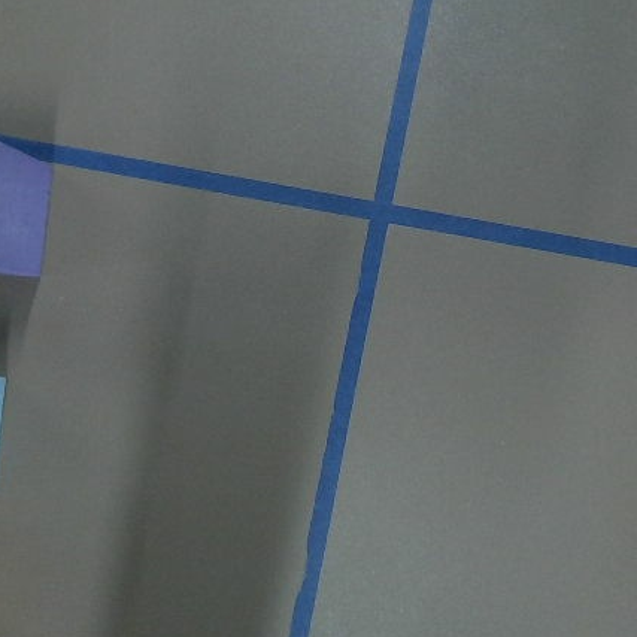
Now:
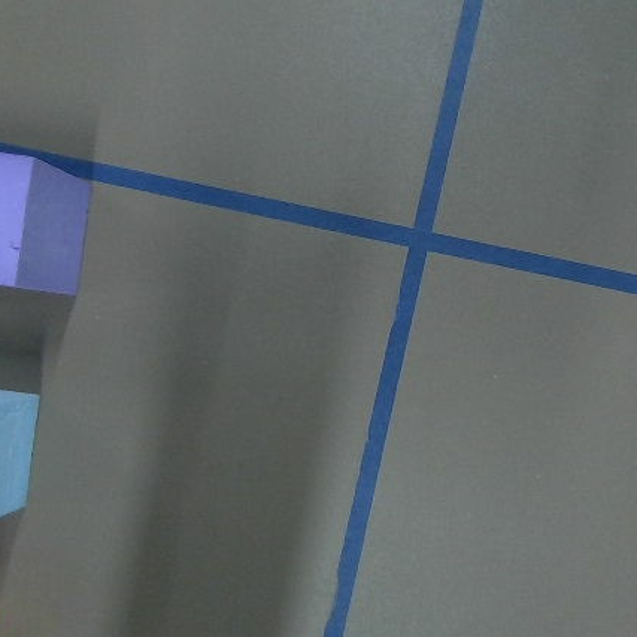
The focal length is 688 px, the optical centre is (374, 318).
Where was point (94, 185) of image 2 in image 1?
[56, 167]
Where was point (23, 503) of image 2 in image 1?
out of view
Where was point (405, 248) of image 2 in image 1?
[366, 221]
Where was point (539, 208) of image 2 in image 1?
[498, 178]
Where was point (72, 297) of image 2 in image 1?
[35, 279]
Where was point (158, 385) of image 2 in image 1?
[124, 364]
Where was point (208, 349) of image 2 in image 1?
[172, 327]
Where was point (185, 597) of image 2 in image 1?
[155, 575]
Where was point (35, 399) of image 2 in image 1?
[0, 381]
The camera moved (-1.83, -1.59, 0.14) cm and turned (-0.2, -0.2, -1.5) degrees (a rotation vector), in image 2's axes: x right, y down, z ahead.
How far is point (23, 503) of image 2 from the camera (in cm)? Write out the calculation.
Same point in image 1: out of view, so can't triangulate
Estimated depth ≈ 36.9 cm
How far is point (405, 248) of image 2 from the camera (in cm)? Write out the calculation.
Same point in image 1: (366, 221)
Lens distortion: small
With the camera's turn undone = (366, 221) rotated by (0.2, 0.2, 1.5) degrees = (371, 218)
Disparity in x = 371 − 405 = -34 px
Pixels from centre = 371 − 374 = -3 px
Depth = (focal length × move right − pixels from centre × move ahead) / disparity = (688 × (-1.83) − (-3) × 0.14) / (-34) = (-1259.04 − (-0.42)) / (-34) = -1258.62 / (-34) = 37.0 cm
